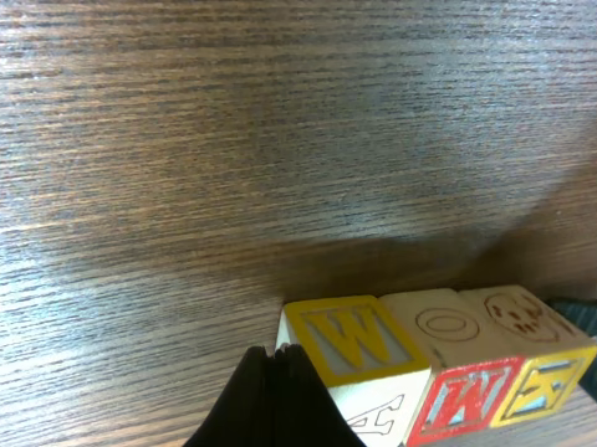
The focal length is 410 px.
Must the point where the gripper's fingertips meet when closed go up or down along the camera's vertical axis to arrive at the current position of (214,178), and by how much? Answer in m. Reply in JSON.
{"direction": "up", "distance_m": 0.044}

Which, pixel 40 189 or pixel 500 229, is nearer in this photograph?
pixel 40 189

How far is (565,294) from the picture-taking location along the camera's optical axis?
161 mm

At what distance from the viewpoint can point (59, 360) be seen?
96 millimetres

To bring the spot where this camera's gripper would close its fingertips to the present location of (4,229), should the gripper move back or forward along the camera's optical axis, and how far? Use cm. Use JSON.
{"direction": "back", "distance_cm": 1.7}

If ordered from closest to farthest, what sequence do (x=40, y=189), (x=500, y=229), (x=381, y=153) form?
(x=40, y=189) < (x=381, y=153) < (x=500, y=229)

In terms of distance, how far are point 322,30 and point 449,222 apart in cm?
6.7

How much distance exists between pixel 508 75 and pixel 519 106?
10 mm

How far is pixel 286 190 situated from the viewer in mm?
97

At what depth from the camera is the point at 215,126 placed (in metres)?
0.084

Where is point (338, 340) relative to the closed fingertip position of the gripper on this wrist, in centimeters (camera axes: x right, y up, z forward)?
(1.6, 0.4, 0.7)

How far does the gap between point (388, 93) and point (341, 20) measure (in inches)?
0.80

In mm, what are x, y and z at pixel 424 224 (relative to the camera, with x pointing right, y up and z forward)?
(36, 0, 118)

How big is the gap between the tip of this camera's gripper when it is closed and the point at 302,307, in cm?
2.2

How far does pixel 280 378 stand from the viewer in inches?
3.06

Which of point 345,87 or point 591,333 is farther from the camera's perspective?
point 591,333

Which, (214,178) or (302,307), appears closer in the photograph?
(214,178)

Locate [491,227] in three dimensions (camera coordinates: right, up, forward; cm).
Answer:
(6.0, -0.1, 12.9)

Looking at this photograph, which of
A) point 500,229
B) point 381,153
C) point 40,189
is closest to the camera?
point 40,189

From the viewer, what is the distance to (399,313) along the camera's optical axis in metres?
0.118

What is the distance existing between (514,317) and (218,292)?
0.090 m

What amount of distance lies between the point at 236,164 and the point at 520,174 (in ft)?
0.281

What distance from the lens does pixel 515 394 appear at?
4.57 inches

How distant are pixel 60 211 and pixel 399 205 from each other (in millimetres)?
83

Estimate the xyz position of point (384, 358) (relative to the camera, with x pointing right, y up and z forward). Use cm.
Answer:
(2.1, -3.3, 9.9)

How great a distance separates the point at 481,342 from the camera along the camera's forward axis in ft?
0.366

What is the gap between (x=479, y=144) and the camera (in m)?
0.111
